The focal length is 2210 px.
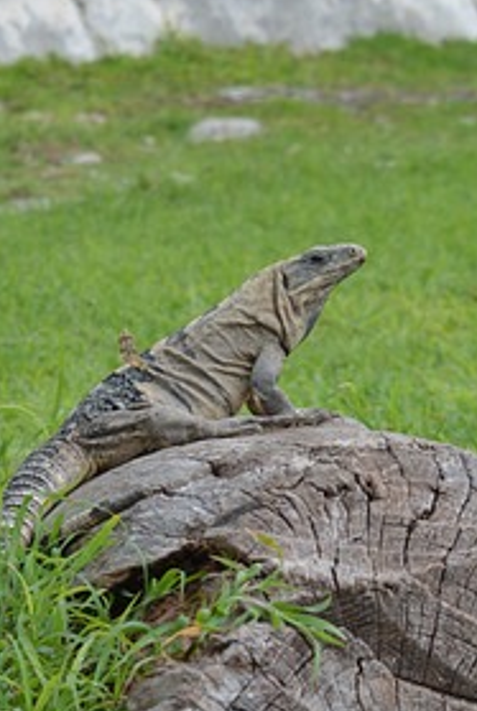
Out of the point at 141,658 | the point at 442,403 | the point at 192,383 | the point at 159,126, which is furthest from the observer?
the point at 159,126

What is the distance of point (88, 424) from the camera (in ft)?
14.1

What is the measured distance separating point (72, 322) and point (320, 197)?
8.68ft

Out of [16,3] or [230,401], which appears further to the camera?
[16,3]

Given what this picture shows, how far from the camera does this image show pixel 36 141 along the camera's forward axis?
11296 millimetres

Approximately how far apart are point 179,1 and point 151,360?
9.24m

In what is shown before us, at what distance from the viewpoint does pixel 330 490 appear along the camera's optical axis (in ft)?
12.8

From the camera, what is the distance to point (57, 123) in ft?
38.1

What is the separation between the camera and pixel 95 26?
1291cm

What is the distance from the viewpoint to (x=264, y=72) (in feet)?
43.2

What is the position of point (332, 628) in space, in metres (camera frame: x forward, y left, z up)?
(3.74, -0.16, -0.46)

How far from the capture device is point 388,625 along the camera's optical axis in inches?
152

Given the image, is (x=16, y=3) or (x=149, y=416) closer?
(x=149, y=416)

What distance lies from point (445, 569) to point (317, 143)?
787cm

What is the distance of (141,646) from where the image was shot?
373 centimetres

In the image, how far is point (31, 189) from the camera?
34.1 feet

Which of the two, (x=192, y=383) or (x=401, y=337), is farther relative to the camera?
(x=401, y=337)

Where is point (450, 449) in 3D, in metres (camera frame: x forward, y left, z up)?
(4.02, -0.39, -0.17)

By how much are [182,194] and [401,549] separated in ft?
21.2

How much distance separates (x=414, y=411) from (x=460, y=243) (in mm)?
3233

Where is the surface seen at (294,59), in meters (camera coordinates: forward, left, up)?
(13.57, -0.35, 1.82)

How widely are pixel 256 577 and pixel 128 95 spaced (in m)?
8.74

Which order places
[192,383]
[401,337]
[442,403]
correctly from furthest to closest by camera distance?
[401,337]
[442,403]
[192,383]
